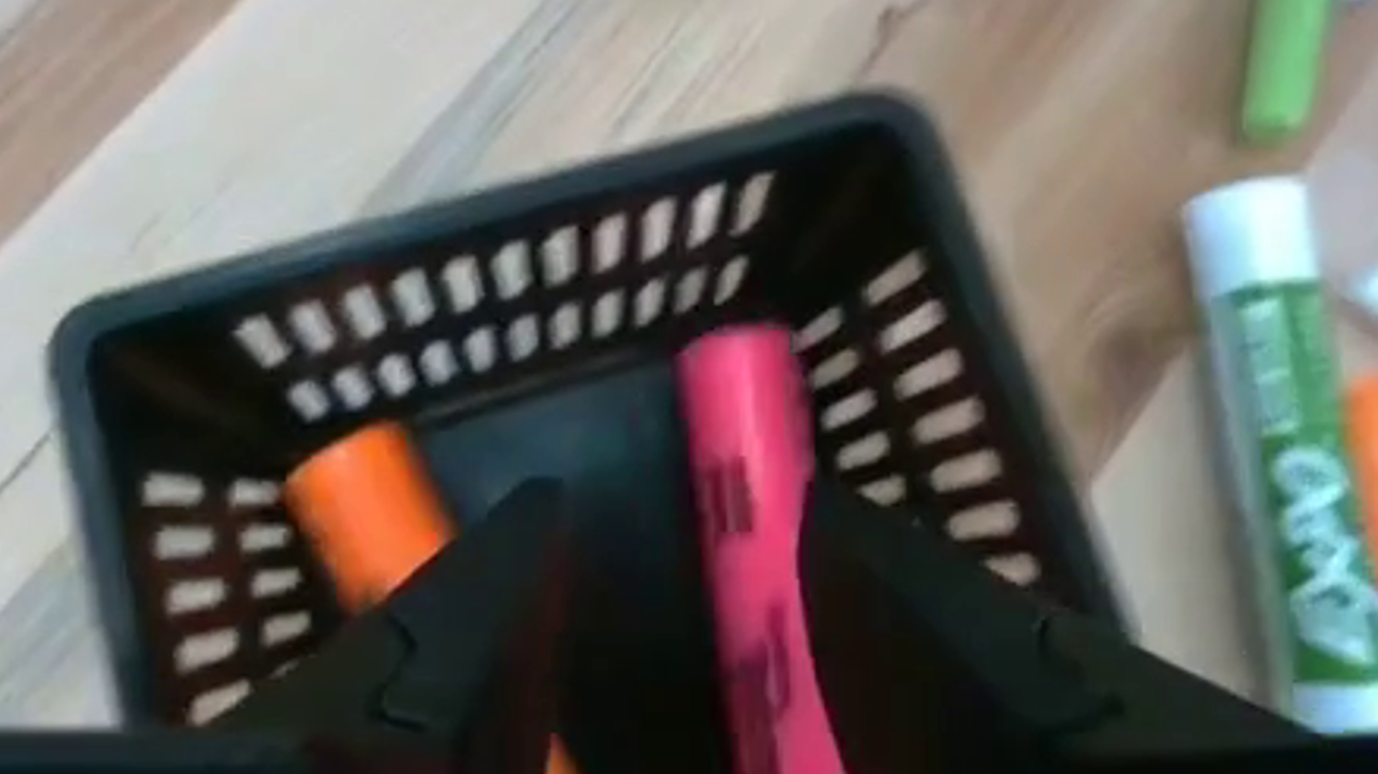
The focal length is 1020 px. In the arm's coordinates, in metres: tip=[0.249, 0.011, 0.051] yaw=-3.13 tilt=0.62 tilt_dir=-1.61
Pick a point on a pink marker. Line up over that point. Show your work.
Pink marker: at (753, 602)
Going straight down, the gripper lands at: (645, 568)
Error right in the image ≈ 0.013 m
Error up in the image ≈ -0.006 m
Image right, in the arm's axes = (cos(yaw), sin(yaw)) = (cos(-3.13), sin(-3.13)) = (-1.000, -0.012)
Image up, in the arm's axes = (-sin(yaw), cos(yaw)) = (0.012, -1.000)
Move = error right × image right + error up × image up = 0.013 × (-1.000, -0.012) + (-0.006) × (0.012, -1.000) = (-0.013, 0.006) m
New position = tip + move = (0.249, 0.011) + (-0.013, 0.006) = (0.236, 0.017) m
Length of the move = √((-0.013)² + 0.006²) = 0.014 m
Lined up already (within 0.02 m)? 0.014 < 0.02, so yes
